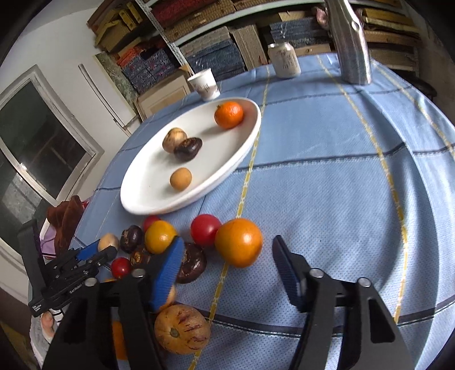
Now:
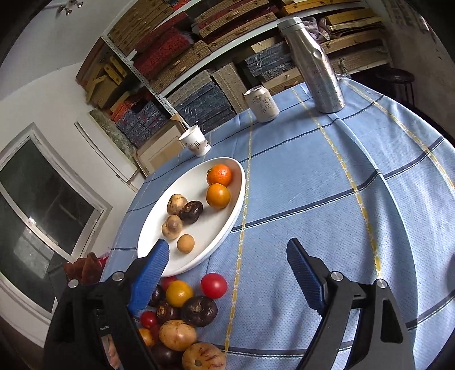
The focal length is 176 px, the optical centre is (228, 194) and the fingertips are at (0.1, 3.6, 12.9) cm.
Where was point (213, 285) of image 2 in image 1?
[206, 229]
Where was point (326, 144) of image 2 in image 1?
[350, 108]
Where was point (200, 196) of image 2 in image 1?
[201, 134]
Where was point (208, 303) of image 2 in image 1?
[196, 252]
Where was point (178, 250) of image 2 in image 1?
[170, 186]
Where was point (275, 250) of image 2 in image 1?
[287, 197]
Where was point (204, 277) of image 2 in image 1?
[196, 220]
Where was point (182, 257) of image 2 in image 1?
[174, 194]
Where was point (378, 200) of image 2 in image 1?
[405, 170]
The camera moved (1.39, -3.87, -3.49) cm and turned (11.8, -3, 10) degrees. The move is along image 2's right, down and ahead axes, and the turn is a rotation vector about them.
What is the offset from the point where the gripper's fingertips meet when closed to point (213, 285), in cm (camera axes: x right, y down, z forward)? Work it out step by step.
Same point in image 1: (206, 229)
Lens distortion: too large to triangulate
Estimated depth ~ 17.5 cm
Right of the camera ~ -1.6 cm
Down from the camera ~ 10.1 cm
Offset = (right, down, depth) - fingertips = (-1.6, 10.1, 17.5) - (0.1, 3.6, 12.9) = (-1.7, 6.5, 4.6) cm
Would closing now pinch that exact spot? no
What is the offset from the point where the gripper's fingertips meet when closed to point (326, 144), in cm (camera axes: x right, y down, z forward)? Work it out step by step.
Same point in image 1: (350, 108)
Lens distortion: too large to triangulate
Estimated depth ~ 24.5 cm
Right of the camera ~ 15.8 cm
Down from the camera ~ -8.0 cm
Offset = (right, down, depth) - fingertips = (15.8, -8.0, 24.5) - (0.1, 3.6, 12.9) = (15.7, -11.6, 11.6) cm
Would closing now pinch that exact spot? no
